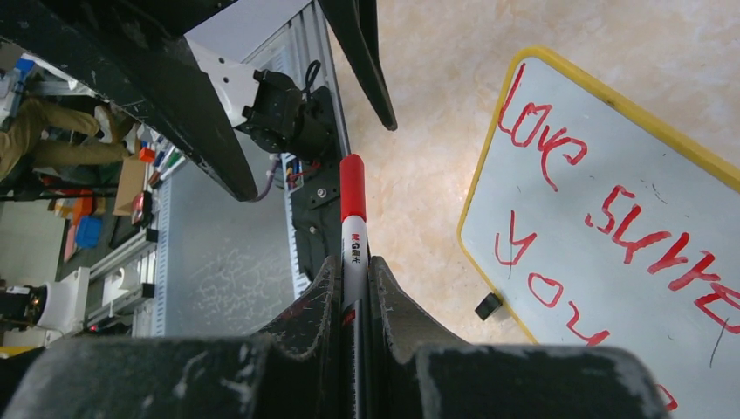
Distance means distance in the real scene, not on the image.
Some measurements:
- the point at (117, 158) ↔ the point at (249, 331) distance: 256.6 cm
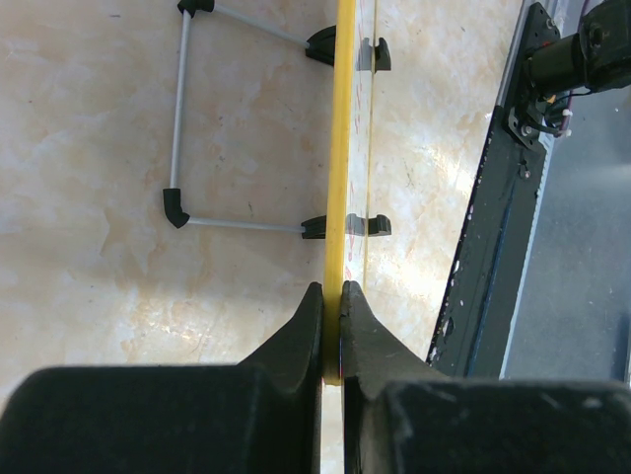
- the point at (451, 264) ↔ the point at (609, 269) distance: 40.2 cm
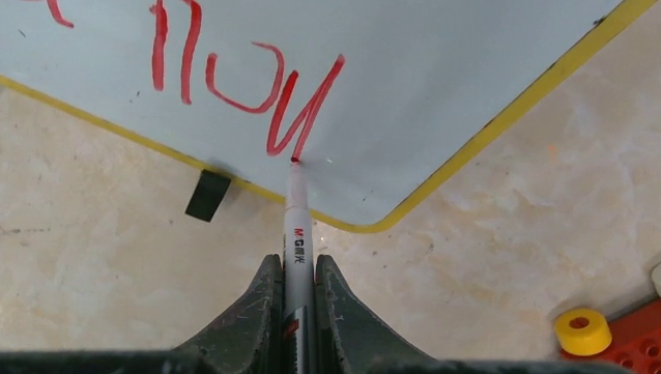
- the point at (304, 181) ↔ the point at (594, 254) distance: 19.7 cm
